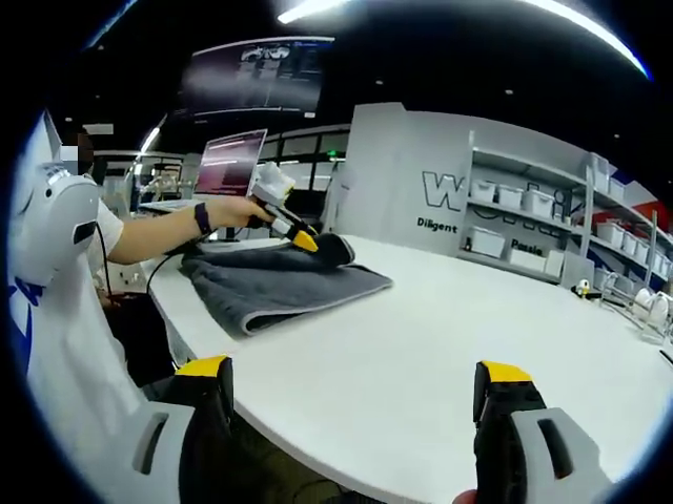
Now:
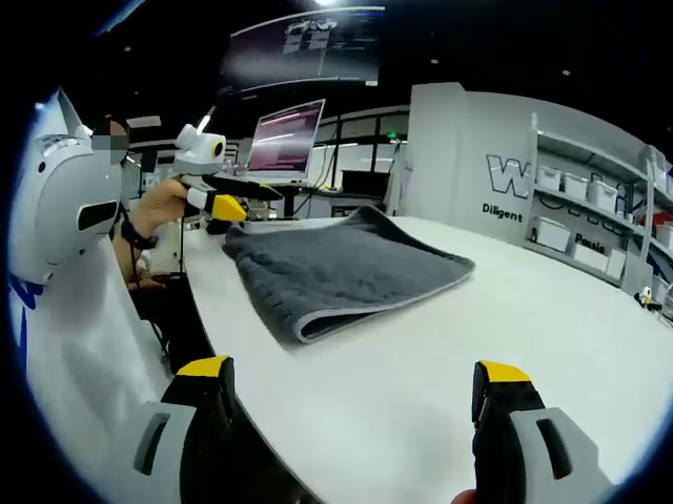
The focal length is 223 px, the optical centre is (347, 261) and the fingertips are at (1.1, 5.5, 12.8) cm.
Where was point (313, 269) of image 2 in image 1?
[255, 283]
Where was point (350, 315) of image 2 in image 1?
[283, 316]
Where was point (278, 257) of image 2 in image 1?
[226, 274]
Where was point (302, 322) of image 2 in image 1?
[246, 319]
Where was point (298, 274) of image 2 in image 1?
[243, 288]
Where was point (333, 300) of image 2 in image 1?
[270, 304]
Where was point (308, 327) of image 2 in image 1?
[251, 323]
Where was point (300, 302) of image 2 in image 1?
[244, 307]
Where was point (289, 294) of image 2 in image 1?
[236, 301]
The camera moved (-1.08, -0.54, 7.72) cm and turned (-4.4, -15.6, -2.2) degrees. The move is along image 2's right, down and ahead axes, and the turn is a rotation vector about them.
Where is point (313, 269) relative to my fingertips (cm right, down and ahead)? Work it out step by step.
Same point in image 1: (255, 283)
Lens distortion: small
Corrected for the turn = (255, 283) rotated by (4.4, 15.6, 2.2) degrees = (320, 263)
Shift in x = 320 − 313 = 7 px, too small to triangulate
Depth by eye ≈ 28.5 cm
Right of the camera = (x − centre x) × depth ÷ focal length = (313 − 347) × 28.5 ÷ 223 = -4.3 cm
Down from the camera = (y − centre y) × depth ÷ focal length = (269 − 261) × 28.5 ÷ 223 = 1.0 cm
From the fingertips = (right, down, depth) − fingertips = (-4.3, 1.0, 28.5) − (1.1, 5.5, 12.8) = (-5.4, -4.5, 15.7) cm
Between the fingers? no
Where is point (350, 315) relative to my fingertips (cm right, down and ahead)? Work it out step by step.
Same point in image 1: (283, 316)
Lens distortion: too large to triangulate
Depth by eye ≈ 21.3 cm
Right of the camera = (x − centre x) × depth ÷ focal length = (350 − 347) × 21.3 ÷ 223 = 0.3 cm
Down from the camera = (y − centre y) × depth ÷ focal length = (315 − 261) × 21.3 ÷ 223 = 5.2 cm
From the fingertips = (right, down, depth) − fingertips = (0.3, 5.2, 21.3) − (1.1, 5.5, 12.8) = (-0.8, -0.3, 8.5) cm
Between the fingers? no
